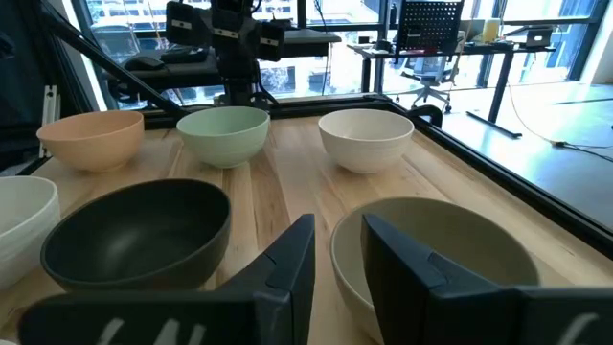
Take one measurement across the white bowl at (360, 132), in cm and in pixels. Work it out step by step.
Real span ≈ 12.8 cm
Opposite edges: (323, 141), (409, 141)
Span in pixels = 409 − 323 = 86 px
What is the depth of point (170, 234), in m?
0.35
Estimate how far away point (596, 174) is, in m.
2.28
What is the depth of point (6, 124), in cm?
244.1
